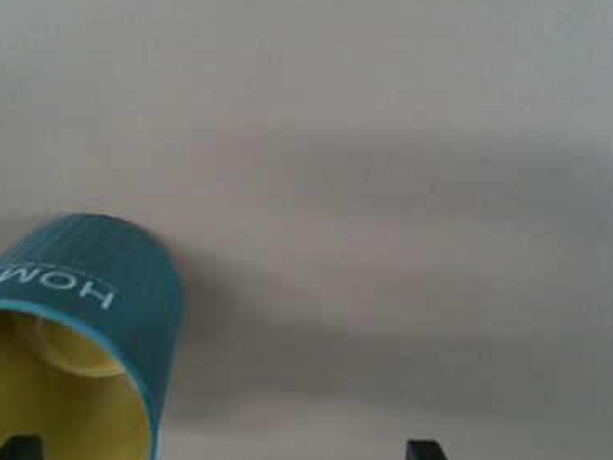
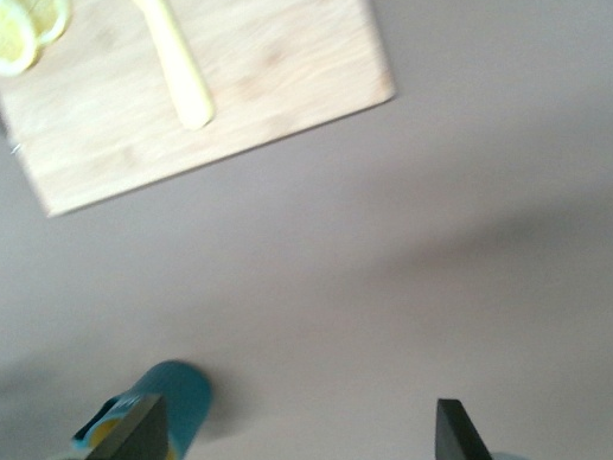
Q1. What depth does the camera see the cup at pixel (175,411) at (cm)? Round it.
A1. 41 cm

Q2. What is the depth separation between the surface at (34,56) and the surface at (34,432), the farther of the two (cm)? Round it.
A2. 11 cm

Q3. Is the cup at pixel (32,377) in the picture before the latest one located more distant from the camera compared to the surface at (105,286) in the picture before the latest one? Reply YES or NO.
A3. YES

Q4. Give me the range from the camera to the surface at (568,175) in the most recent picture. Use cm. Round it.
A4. 38 cm

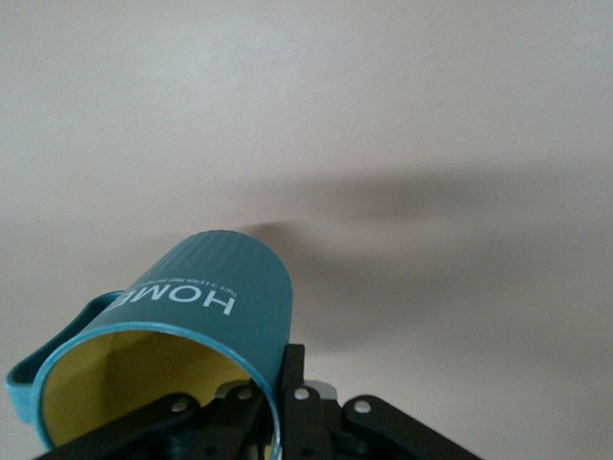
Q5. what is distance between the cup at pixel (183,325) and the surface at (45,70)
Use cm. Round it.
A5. 23 cm

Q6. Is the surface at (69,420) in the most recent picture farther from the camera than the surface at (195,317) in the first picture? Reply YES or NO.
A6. NO

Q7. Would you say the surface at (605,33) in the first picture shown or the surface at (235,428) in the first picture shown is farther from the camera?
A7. The surface at (235,428) in the first picture shown

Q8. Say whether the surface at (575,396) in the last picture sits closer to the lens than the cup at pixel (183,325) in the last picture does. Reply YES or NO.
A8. NO

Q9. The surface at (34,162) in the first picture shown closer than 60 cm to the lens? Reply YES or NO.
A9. YES

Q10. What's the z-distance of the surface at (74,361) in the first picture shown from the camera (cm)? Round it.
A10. 27 cm

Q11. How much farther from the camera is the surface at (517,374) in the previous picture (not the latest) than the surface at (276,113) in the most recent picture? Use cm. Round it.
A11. 19 cm

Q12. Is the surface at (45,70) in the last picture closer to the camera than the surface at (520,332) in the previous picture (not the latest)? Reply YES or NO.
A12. YES

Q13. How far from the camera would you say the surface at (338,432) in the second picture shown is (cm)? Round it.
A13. 47 cm

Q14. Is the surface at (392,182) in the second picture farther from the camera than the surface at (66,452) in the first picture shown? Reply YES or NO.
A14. YES

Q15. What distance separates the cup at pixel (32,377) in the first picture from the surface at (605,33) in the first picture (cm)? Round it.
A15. 26 cm

